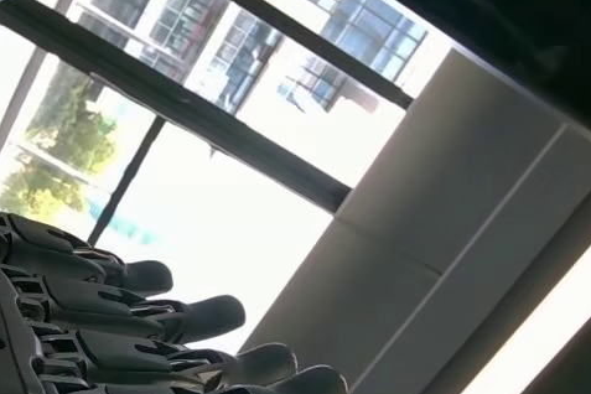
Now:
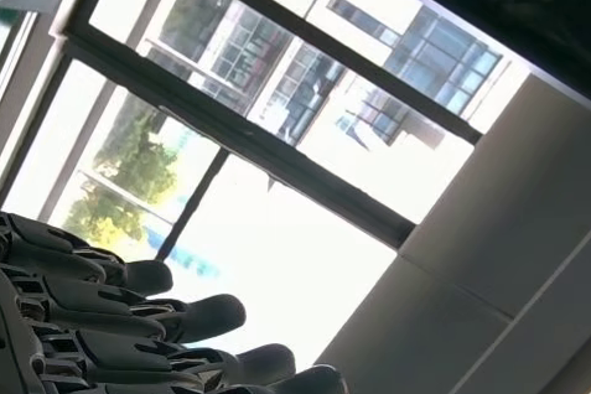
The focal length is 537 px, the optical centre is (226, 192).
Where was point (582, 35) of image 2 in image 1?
[490, 3]
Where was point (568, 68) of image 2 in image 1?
[477, 36]
